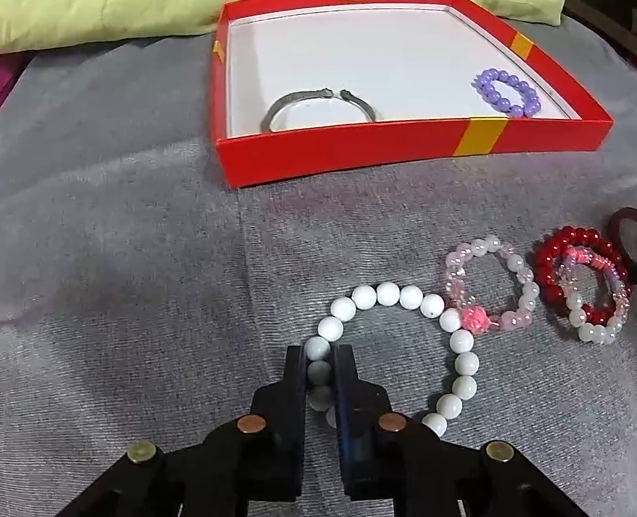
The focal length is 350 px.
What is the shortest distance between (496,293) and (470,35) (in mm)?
293

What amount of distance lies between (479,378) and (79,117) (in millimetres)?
337

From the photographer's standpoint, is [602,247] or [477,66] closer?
[602,247]

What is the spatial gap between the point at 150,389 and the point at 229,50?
27.5cm

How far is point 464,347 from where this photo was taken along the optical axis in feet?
0.411

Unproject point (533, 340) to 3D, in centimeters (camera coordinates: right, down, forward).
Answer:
(9.2, 3.4, 12.6)

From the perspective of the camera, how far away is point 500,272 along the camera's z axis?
0.143 meters

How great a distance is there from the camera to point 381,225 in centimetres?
15.9

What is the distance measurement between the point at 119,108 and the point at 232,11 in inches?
6.53

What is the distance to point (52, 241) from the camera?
0.163 m

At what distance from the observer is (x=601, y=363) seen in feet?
0.385

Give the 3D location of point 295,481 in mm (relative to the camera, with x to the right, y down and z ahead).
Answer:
(-5, 50, 67)

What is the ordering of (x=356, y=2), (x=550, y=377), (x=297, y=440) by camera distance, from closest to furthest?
(x=297, y=440), (x=550, y=377), (x=356, y=2)

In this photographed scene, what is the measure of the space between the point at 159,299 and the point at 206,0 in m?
0.319

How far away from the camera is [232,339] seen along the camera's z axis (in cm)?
13.3

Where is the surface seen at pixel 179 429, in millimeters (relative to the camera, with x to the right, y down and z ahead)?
(-52, 64, 113)

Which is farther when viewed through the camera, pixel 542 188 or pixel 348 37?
pixel 348 37

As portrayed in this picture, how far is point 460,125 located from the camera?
0.159m

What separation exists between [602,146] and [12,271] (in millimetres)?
422

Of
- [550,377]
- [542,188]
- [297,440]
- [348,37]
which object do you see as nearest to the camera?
[297,440]

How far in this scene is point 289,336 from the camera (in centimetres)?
13.3

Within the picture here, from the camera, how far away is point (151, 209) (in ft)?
0.563

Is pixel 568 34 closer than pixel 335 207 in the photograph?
No
